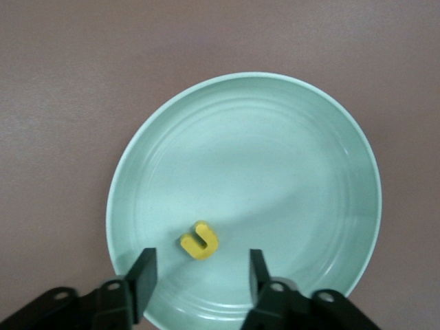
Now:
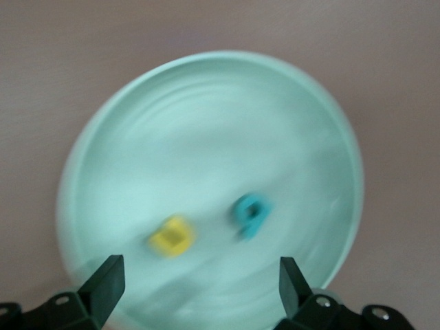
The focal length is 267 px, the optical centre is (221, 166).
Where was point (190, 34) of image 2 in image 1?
[224, 55]
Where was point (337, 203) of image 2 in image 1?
[357, 218]
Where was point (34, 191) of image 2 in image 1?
[77, 193]
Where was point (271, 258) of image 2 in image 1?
[290, 267]
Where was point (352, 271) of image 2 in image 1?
[369, 286]
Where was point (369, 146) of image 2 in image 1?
[389, 163]
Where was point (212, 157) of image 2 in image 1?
[239, 168]
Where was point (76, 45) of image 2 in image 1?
[122, 64]
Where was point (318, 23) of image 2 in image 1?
[343, 47]
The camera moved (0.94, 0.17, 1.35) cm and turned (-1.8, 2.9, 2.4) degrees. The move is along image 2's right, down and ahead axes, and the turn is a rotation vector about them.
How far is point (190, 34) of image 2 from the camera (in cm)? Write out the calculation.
Match in image 1: (224, 55)
Lens distortion: small
Without the rotation = (224, 55) rotated by (1.8, -2.9, -2.4) degrees = (206, 45)
Disparity in x = 206 - 190 = 16 px
Pixels from centre = 206 - 221 = -15 px
Depth = (focal length · move right - pixels from centre · move ahead) / disparity = (267 · 0.94 - (-15) · 1.35) / 16 = (250.98 - (-20.25)) / 16 = 271.23 / 16 = 17.0 cm
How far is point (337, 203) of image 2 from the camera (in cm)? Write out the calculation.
Match in image 1: (357, 218)
Lens distortion: small
Without the rotation = (357, 218) rotated by (1.8, -2.9, -2.4) degrees = (342, 203)
Disparity in x = 342 - 337 = 5 px, too small to triangulate
Estimated depth ≈ 20.5 cm
